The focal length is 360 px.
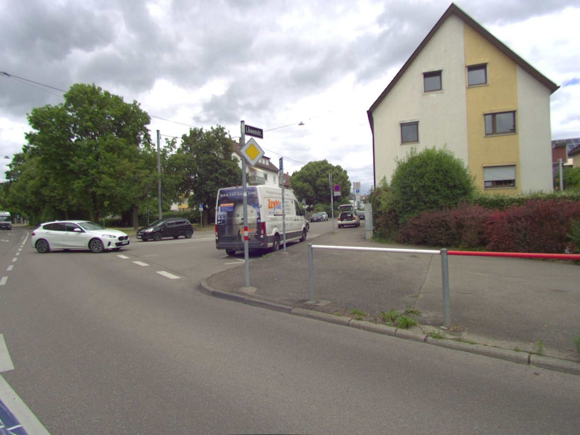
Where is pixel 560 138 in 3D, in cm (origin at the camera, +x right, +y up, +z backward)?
(1628, 462, -2272)

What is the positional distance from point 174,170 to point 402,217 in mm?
32250

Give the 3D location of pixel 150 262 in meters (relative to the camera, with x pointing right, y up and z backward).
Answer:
(-5.62, -1.76, -14.32)

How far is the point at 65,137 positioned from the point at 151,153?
11.9m

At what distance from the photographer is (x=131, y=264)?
13.5 meters

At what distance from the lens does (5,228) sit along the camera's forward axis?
5998cm

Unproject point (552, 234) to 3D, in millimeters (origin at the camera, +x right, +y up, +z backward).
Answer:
(6690, -427, -9609)

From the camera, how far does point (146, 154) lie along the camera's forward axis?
3333 cm

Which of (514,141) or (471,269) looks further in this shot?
(514,141)

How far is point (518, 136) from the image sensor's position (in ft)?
63.9

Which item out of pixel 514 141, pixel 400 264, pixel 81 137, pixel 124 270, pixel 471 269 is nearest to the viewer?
pixel 471 269

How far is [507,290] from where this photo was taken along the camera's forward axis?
6588 millimetres

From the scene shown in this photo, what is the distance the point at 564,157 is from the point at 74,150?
4294 centimetres

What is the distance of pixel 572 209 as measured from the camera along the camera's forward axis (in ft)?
31.1

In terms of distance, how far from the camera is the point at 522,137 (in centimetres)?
1946

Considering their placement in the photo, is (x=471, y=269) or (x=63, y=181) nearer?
(x=471, y=269)

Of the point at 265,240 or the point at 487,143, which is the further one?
the point at 487,143

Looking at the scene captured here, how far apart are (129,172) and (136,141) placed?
29.0 ft

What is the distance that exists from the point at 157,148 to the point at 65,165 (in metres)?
10.1

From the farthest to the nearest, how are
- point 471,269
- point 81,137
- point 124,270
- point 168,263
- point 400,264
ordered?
point 81,137, point 168,263, point 124,270, point 400,264, point 471,269

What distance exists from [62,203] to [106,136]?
1708 cm

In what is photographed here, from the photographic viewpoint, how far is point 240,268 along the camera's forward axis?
11.4m

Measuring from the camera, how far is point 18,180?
7578 centimetres
